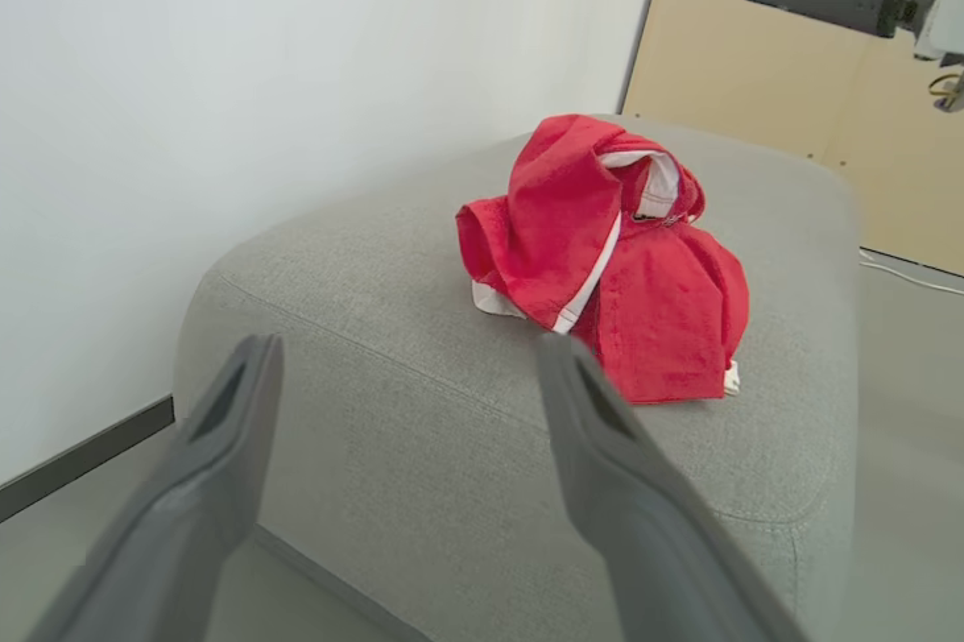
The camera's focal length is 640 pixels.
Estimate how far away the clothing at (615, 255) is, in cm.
44.4
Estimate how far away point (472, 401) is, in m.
0.460
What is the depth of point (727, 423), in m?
0.432
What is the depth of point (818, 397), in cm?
49.1
